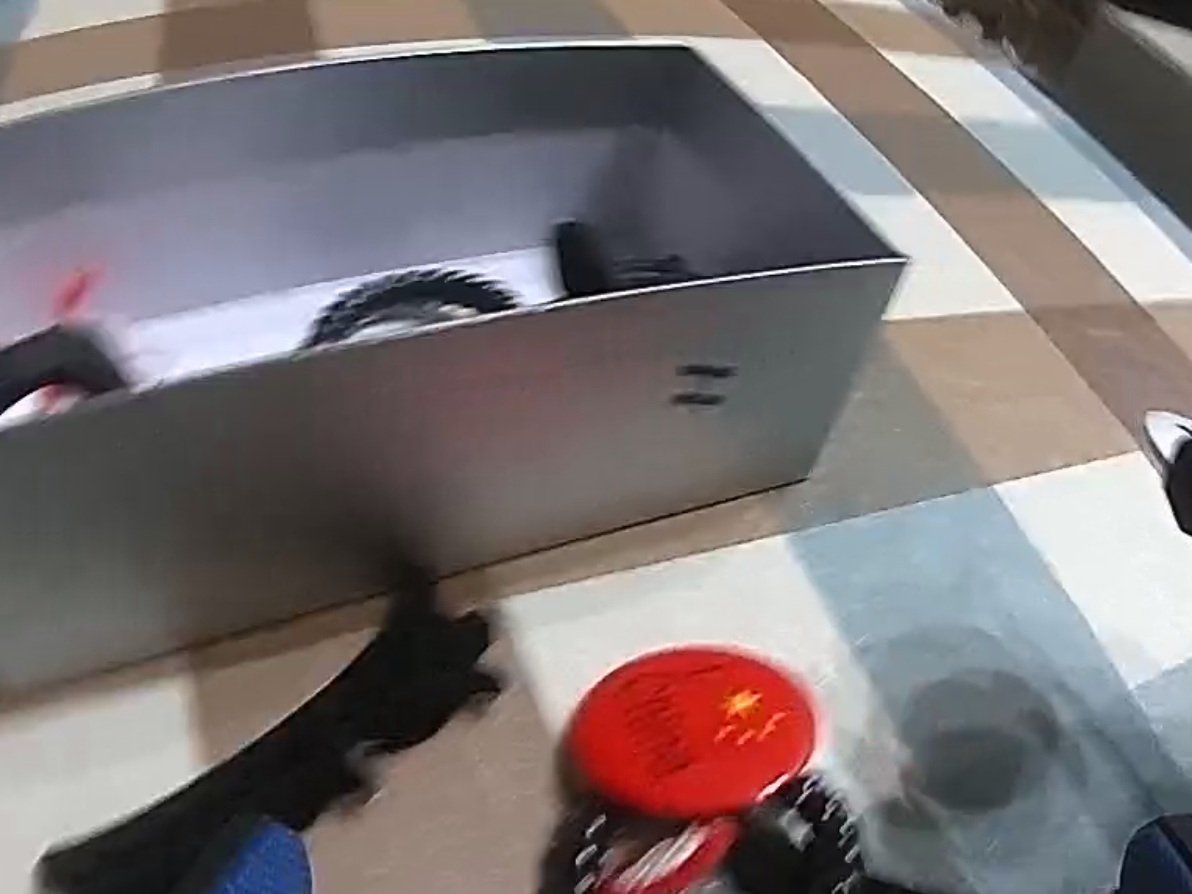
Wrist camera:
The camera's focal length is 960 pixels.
How much is the width of the red badge seen at 691,732? In cm, please. Leave out the unit.
=> 4.2
Could you figure out which of the grey box seen at 258,479 and the red badge seen at 691,732 is farther away?
=> red badge
